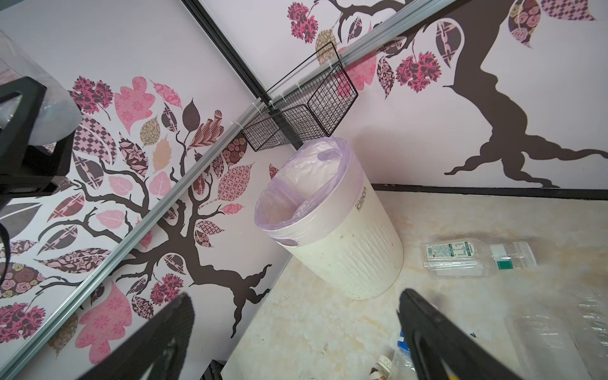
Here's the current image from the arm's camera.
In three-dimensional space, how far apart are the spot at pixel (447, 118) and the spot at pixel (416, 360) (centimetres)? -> approx. 54.0 cm
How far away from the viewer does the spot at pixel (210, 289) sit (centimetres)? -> approx. 69.8 cm
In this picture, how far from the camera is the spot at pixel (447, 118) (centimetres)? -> approx. 48.5 cm
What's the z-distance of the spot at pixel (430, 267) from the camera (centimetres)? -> approx. 42.3 cm
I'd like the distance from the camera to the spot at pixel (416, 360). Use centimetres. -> approx. 8.2 cm
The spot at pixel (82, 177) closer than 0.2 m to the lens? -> no
